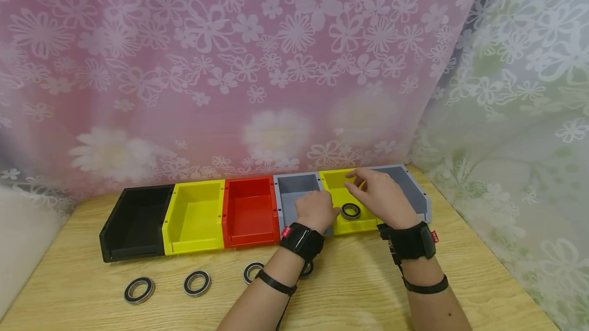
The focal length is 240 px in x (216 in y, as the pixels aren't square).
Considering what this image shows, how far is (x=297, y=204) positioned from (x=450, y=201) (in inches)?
18.02

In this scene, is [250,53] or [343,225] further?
[343,225]

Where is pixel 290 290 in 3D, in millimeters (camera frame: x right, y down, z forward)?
(-7, 226, 394)

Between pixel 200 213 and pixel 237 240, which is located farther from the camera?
pixel 200 213

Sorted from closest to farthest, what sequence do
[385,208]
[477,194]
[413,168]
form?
[385,208] < [477,194] < [413,168]

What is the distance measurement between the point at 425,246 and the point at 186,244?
46.2 centimetres

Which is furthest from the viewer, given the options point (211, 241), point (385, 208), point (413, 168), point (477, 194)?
point (413, 168)

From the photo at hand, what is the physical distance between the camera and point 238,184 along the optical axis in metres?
0.624

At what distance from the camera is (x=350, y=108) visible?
557 mm

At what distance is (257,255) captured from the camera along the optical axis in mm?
547

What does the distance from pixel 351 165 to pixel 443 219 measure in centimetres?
28.4

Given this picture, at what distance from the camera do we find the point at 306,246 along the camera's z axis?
409 millimetres

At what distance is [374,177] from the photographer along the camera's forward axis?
0.435 meters

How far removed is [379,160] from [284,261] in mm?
450

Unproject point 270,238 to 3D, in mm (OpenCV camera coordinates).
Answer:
(-54, 184, 550)

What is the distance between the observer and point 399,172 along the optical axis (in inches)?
26.21

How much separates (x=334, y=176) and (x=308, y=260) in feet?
0.933

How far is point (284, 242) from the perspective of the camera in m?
0.418

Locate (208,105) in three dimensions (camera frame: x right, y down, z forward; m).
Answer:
(-0.182, -0.141, 0.506)

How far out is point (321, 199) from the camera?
483 millimetres

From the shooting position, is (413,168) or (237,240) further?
(413,168)

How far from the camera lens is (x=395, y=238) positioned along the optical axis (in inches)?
15.40

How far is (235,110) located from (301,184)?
28.2 centimetres
